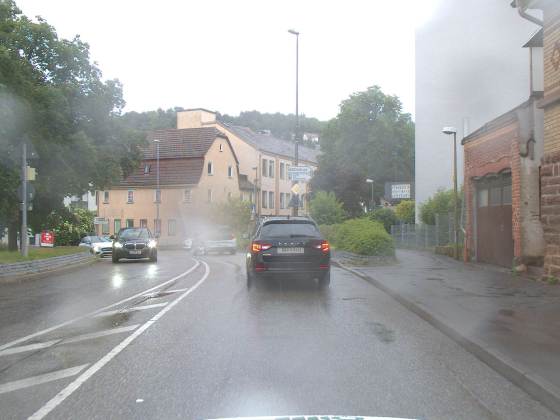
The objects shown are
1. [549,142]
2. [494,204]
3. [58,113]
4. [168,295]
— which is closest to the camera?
[168,295]

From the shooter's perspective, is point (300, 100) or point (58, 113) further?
point (300, 100)

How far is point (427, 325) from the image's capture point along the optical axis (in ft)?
25.3

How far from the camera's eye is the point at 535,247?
42.8ft

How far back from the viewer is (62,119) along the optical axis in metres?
26.7

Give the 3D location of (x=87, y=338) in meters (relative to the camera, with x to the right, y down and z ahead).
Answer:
(-2.37, 1.51, 7.02)

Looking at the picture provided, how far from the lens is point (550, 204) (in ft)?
38.1

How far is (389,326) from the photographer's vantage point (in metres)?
7.67

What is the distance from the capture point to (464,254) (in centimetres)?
1716

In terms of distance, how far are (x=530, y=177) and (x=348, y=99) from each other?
53.9 meters

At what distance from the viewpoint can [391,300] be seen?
9.93m

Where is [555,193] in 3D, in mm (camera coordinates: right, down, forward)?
(5587, -323, 11349)

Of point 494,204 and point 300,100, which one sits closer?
point 494,204

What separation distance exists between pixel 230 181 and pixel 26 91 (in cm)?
3562

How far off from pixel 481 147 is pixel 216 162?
4552 cm

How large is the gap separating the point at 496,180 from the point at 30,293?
38.2ft

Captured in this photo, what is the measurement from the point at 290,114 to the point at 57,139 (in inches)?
546

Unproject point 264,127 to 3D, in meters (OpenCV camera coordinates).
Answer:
(-0.79, -4.00, 28.59)

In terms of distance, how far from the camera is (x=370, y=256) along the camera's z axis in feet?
57.2

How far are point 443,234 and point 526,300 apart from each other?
39.5 feet

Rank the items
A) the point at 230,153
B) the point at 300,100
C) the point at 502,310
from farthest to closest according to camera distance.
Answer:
the point at 230,153
the point at 300,100
the point at 502,310

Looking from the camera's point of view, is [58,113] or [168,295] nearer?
[168,295]

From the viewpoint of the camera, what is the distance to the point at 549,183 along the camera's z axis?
11638 mm
